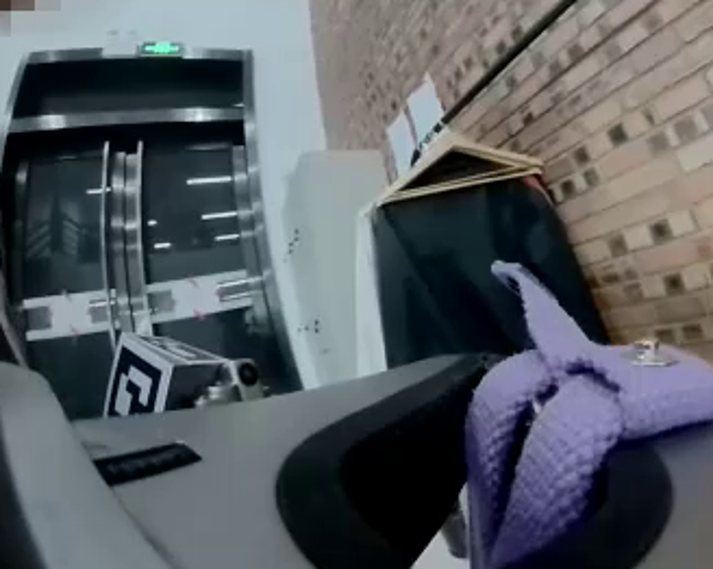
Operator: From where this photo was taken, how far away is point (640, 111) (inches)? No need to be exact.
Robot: 17 inches.
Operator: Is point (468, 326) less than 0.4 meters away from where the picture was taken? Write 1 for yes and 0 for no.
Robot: 0
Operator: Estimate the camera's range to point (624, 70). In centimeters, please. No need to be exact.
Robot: 44 centimeters.
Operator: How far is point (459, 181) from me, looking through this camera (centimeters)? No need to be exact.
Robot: 78 centimeters.
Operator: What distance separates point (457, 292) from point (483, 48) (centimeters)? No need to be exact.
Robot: 79 centimeters.
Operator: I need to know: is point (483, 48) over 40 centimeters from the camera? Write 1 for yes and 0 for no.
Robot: 1
